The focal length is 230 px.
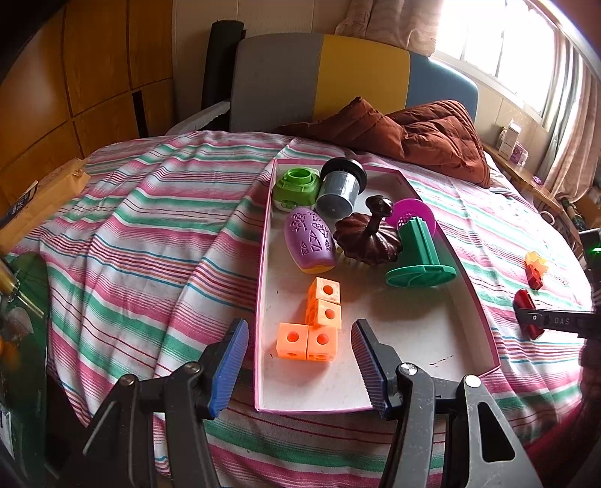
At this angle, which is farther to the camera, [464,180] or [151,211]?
[464,180]

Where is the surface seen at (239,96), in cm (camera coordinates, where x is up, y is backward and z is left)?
(71.3, -77.9, 25.3)

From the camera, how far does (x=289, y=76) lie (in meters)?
0.708

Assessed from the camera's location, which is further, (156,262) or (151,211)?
(151,211)

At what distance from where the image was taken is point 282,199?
237 mm

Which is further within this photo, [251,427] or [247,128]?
[247,128]

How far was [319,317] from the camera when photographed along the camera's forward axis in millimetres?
149

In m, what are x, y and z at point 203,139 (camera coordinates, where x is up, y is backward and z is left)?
(0.265, -0.414, 0.205)

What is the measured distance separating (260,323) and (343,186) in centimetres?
15.9

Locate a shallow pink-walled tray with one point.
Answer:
(262, 285)

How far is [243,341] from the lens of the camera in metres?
0.106

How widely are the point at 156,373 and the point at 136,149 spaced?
0.563 metres

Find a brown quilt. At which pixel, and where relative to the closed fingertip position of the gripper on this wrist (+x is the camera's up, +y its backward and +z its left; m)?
(413, 135), offset (0.302, -0.260, -0.242)

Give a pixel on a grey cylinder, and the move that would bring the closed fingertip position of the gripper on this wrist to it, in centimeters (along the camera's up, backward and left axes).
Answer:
[340, 189], offset (10.9, -9.4, -4.2)

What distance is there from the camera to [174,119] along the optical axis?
101.2 cm

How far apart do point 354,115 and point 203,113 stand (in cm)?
61.9

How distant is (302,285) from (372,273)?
0.067 m

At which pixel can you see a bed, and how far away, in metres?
[150,233], 0.233 metres

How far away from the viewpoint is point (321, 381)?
14.2cm

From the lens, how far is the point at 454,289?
188 millimetres

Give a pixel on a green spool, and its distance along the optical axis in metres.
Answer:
(420, 251), 0.177 metres

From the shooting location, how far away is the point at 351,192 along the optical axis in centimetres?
22.8
